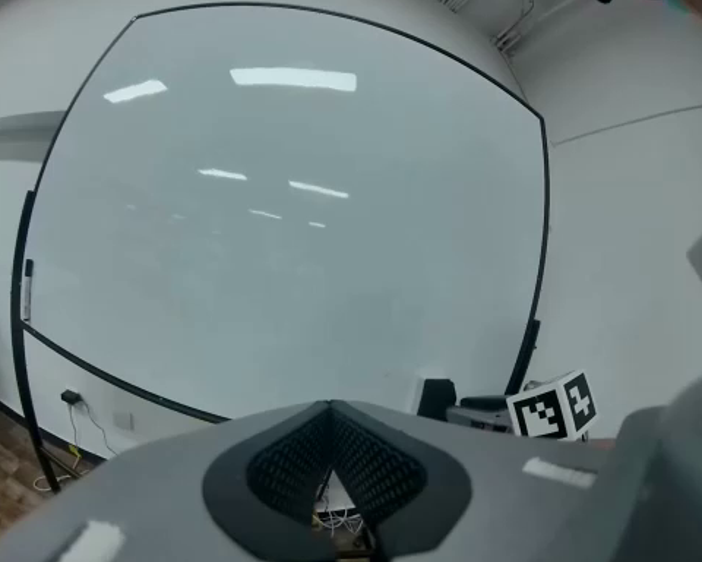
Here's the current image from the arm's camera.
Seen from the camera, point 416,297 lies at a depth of 36.4cm.
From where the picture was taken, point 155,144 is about 26.6cm away.
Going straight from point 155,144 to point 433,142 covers 49.6cm.
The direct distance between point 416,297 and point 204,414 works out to 41.2cm.
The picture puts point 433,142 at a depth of 37.0cm.
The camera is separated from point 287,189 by 31.7cm.
